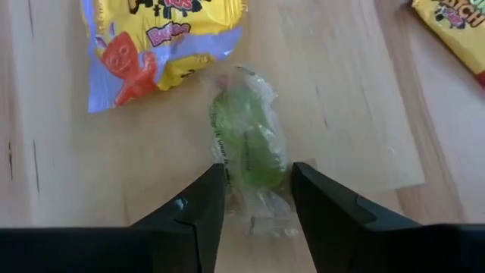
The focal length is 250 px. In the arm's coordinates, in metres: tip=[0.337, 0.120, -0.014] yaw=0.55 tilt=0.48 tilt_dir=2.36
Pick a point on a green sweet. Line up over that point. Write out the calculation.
Green sweet: pixel (246, 136)
Going straight down, the gripper lands at: (266, 177)
Gap right in the picture ≈ -0.006 m
Gap up in the picture ≈ 0.017 m
Picture right, in the arm's axes = (cos(yaw), sin(yaw)) = (cos(0.55), sin(0.55)) = (0.853, 0.523)
Picture up, in the arm's axes = (-sin(yaw), cos(yaw)) = (-0.523, 0.853)
Move = gap right · picture right + gap up · picture up = -0.006 · (0.853, 0.523) + 0.017 · (-0.523, 0.853) = (-0.014, 0.011) m
Goal = tip + move = (0.337, 0.120) + (-0.014, 0.011) = (0.323, 0.131) m
Distance to move = √((-0.014)² + 0.011²) = 0.018 m
Lined up before moving (within 0.02 m)? 0.018 < 0.02, so yes
